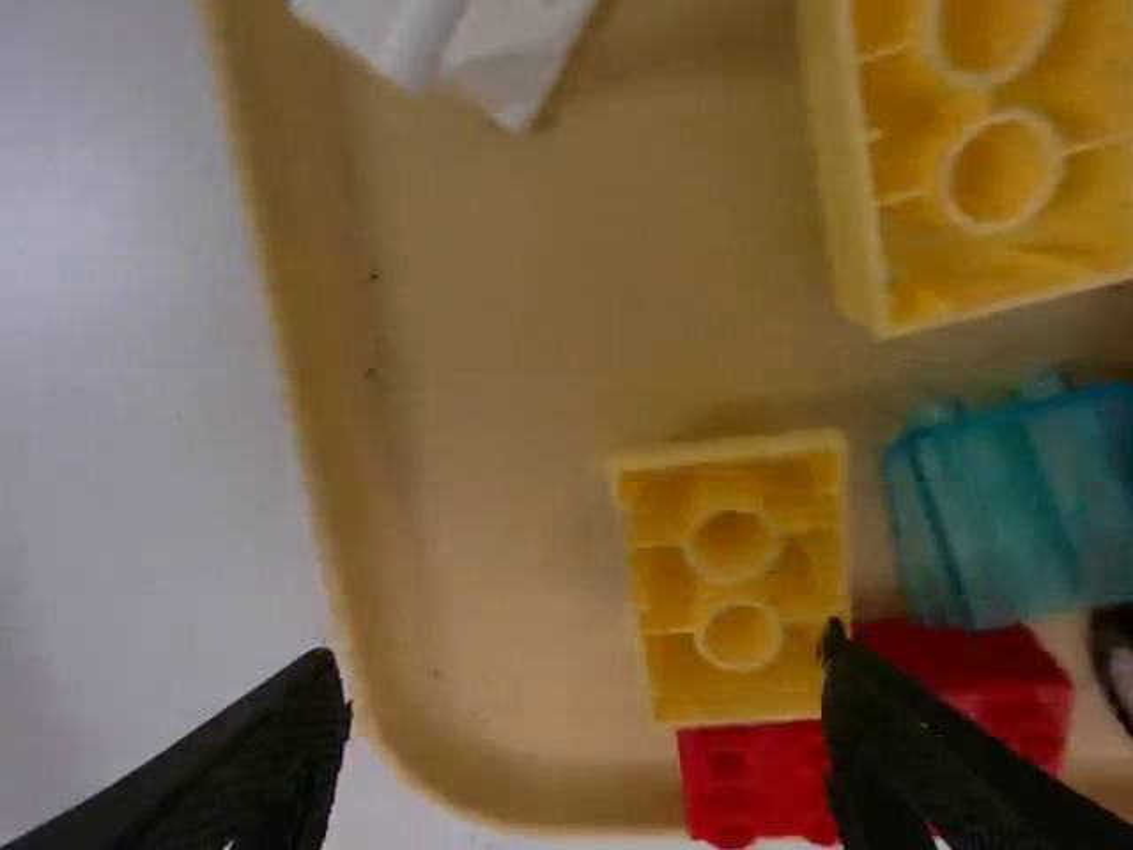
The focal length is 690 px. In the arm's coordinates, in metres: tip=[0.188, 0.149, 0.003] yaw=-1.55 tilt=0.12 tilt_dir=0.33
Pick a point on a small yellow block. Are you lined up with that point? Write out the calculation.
Small yellow block: at (742, 587)
Spot straight below the gripper: (591, 554)
Error right in the picture ≈ 0.024 m
Error up in the picture ≈ 0.006 m (measured parallel to the ground, though from here the point appears below the landing spot)
Picture right, in the arm's axes = (cos(yaw), sin(yaw)) = (cos(-1.55), sin(-1.55)) = (0.021, -1.000)
Picture up, in the arm's axes = (-sin(yaw), cos(yaw)) = (1.000, 0.021)
Move = error right × picture right + error up × picture up = 0.024 × (0.021, -1.000) + 0.006 × (1.000, 0.021) = (0.007, -0.024) m
Goal = tip + move = (0.188, 0.149) + (0.007, -0.024) = (0.195, 0.125) m
Length of the move = √(0.007² + (-0.024)²) = 0.025 m
Lined up (within 0.02 m)? 0.025 ≥ 0.02, so no
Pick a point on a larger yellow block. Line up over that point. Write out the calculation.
Larger yellow block: at (992, 169)
Spot straight below the gripper: (591, 554)
Error right in the picture ≈ 0.048 m
Error up in the picture ≈ 0.066 m
Picture right, in the arm's axes = (cos(yaw), sin(yaw)) = (cos(-1.55), sin(-1.55)) = (0.021, -1.000)
Picture up, in the arm's axes = (-sin(yaw), cos(yaw)) = (1.000, 0.021)
Move = error right × picture right + error up × picture up = 0.048 × (0.021, -1.000) + 0.066 × (1.000, 0.021) = (0.067, -0.047) m
Goal = tip + move = (0.188, 0.149) + (0.067, -0.047) = (0.255, 0.102) m
Length of the move = √(0.067² + (-0.047)²) = 0.082 m
Lined up to begin with (within 0.02 m)? 0.082 ≥ 0.02, so no
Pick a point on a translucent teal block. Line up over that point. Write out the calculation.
Translucent teal block: at (1009, 505)
Spot straight below the gripper: (591, 554)
Error right in the picture ≈ 0.065 m
Error up in the picture ≈ 0.018 m
Picture right, in the arm's axes = (cos(yaw), sin(yaw)) = (cos(-1.55), sin(-1.55)) = (0.021, -1.000)
Picture up, in the arm's axes = (-sin(yaw), cos(yaw)) = (1.000, 0.021)
Move = error right × picture right + error up × picture up = 0.065 × (0.021, -1.000) + 0.018 × (1.000, 0.021) = (0.019, -0.065) m
Goal = tip + move = (0.188, 0.149) + (0.019, -0.065) = (0.207, 0.084) m
Length of the move = √(0.019² + (-0.065)²) = 0.068 m
Lined up to begin with (within 0.02 m)? 0.068 ≥ 0.02, so no
